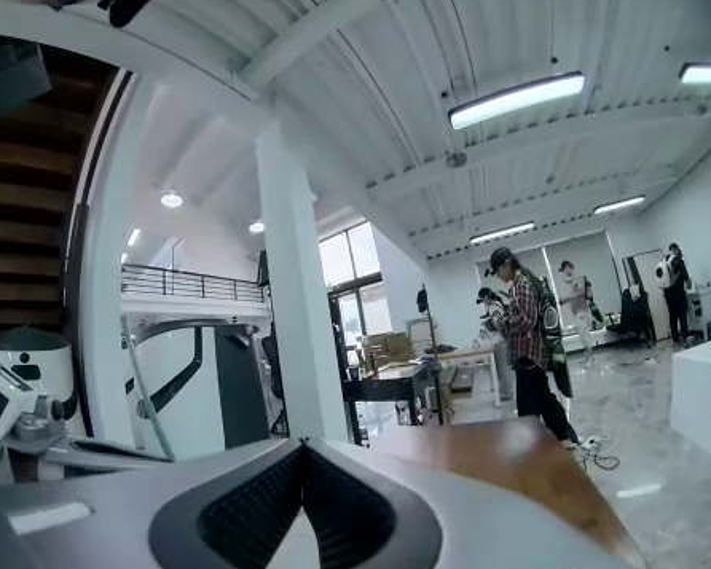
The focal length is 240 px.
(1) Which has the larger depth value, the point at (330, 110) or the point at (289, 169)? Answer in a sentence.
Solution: Between the point at (330, 110) and the point at (289, 169), the more distant from the lens is the point at (330, 110).
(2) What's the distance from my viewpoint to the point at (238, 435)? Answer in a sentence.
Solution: In camera coordinates, the point at (238, 435) has a depth of 0.97 m.
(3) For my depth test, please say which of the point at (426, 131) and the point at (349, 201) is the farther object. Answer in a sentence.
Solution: Of the point at (426, 131) and the point at (349, 201), the one farther from the camera is the point at (349, 201).
